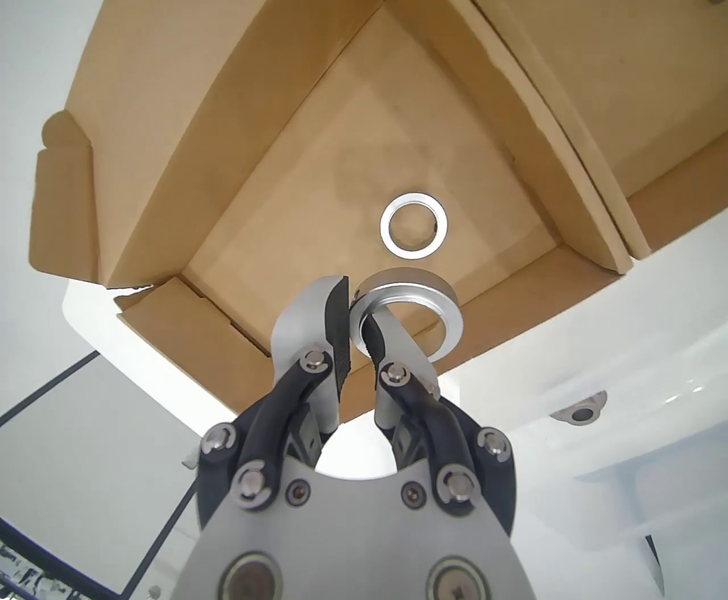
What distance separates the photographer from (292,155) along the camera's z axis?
207 mm

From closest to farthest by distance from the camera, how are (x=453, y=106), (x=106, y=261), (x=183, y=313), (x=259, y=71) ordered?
1. (x=259, y=71)
2. (x=453, y=106)
3. (x=106, y=261)
4. (x=183, y=313)

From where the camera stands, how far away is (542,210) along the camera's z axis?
0.186m

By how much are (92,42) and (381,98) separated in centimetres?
33.8

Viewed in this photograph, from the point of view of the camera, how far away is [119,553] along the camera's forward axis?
0.416m

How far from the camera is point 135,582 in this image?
41.0 centimetres

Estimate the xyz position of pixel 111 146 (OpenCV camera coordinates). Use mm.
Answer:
(-226, -146, 235)

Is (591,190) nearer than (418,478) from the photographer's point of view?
No

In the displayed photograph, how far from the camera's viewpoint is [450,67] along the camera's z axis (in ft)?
0.518

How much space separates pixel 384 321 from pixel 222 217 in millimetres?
203

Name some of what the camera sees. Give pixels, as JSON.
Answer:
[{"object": "flat metal ring", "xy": [407, 308]}]

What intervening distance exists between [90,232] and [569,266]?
0.399 m

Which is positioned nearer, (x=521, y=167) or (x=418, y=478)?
(x=418, y=478)

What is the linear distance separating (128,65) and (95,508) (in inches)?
26.15

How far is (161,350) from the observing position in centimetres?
24.5

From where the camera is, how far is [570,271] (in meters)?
0.172

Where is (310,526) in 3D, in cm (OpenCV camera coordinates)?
(-0.9, 4.4, 5.2)

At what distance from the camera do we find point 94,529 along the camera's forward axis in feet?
1.352
